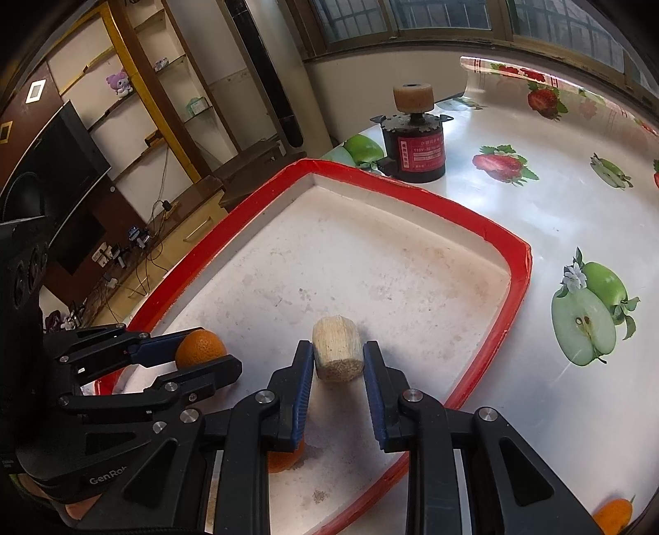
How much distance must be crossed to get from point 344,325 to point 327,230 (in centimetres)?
9.2

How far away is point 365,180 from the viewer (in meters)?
0.181

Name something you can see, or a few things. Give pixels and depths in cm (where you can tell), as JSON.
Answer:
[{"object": "fruit-print tablecloth", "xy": [556, 214]}, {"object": "tray", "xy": [486, 231], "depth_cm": 13.0}]

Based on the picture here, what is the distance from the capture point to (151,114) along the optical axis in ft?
3.543

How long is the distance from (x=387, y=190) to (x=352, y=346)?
115 mm

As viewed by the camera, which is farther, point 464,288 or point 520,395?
point 464,288

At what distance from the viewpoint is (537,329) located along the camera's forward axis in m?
0.112

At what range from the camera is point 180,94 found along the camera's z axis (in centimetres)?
114.8

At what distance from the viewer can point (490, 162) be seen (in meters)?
0.209

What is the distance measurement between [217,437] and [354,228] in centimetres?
16.2

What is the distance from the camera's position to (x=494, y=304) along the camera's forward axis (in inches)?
4.96

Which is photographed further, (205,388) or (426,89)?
(426,89)

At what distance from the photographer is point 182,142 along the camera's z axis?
133.8 cm

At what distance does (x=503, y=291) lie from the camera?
0.417 feet

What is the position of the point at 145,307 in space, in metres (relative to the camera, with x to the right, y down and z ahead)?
(-0.160, 0.020, 0.169)

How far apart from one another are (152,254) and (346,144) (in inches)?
61.76

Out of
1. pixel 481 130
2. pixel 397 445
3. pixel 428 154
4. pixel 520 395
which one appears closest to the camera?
pixel 397 445

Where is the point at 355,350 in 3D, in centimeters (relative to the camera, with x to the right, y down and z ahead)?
(0.9, 3.2, 11.7)
